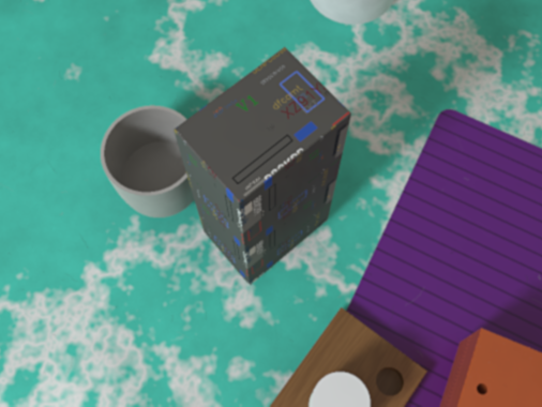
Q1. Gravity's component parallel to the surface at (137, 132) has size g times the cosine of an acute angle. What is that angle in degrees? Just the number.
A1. 3

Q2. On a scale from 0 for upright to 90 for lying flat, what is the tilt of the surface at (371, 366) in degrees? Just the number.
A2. 90

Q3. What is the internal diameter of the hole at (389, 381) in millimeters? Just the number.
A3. 22

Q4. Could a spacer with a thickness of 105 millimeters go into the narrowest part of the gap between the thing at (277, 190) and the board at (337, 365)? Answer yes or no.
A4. no

